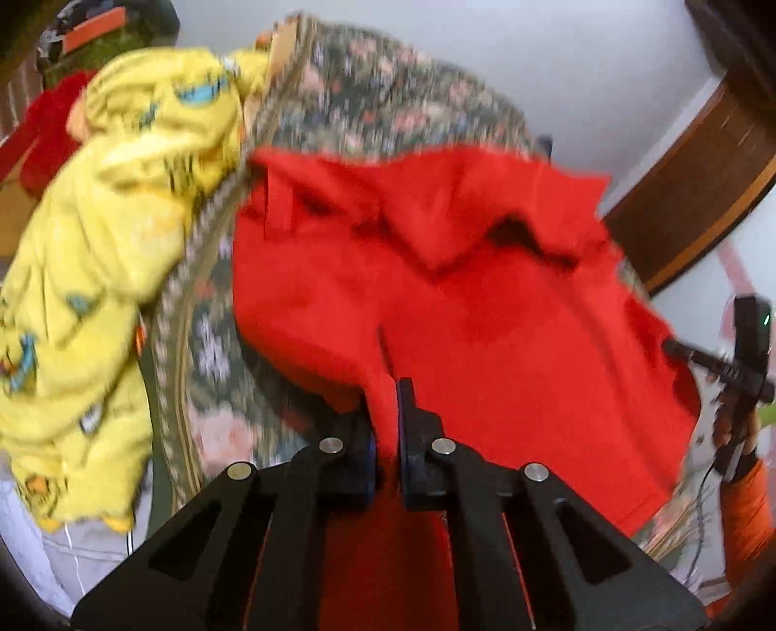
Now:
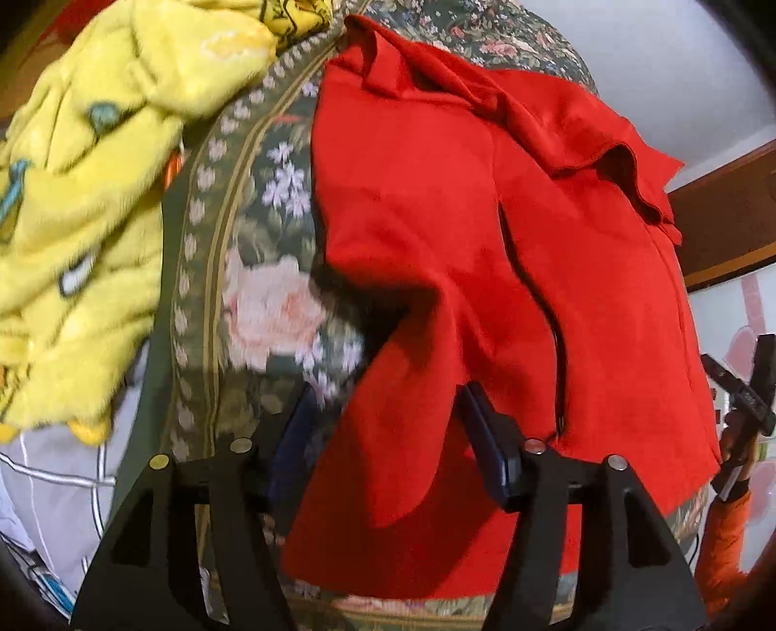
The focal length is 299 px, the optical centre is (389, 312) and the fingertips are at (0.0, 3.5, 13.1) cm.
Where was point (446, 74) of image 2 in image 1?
[330, 198]
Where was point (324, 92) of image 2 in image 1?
[236, 249]
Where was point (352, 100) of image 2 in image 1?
[257, 252]
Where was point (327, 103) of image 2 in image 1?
[239, 261]
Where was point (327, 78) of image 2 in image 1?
[237, 233]
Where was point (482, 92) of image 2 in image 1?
[365, 205]
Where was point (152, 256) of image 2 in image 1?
[141, 402]
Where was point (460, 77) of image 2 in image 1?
[347, 193]
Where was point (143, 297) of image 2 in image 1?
[141, 430]
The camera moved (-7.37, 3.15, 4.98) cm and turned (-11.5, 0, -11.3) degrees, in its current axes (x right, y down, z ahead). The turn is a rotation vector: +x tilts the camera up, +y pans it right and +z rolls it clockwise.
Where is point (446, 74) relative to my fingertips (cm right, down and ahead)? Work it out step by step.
In image 1: (330, 198)
Lens distortion: too large to triangulate
Estimated depth ≈ 19.0 cm
Right of the camera ≈ 4.8 cm
Down from the camera ≈ -20.0 cm
Offset = (right, down, depth) − fingertips = (4.8, -20.0, 19.0) − (0.0, 3.5, 13.1) = (4.8, -23.5, 5.9) cm
Is that point where the fingertips would close? no
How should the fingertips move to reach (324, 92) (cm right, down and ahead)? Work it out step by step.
In image 1: (236, 249)
Lens distortion: too large to triangulate
Estimated depth ≈ 16.5 cm
Right of the camera ≈ -4.6 cm
Down from the camera ≈ -15.5 cm
Offset = (right, down, depth) − fingertips = (-4.6, -15.5, 16.5) − (0.0, 3.5, 13.1) = (-4.6, -19.0, 3.4) cm
Is that point where the fingertips would close? no
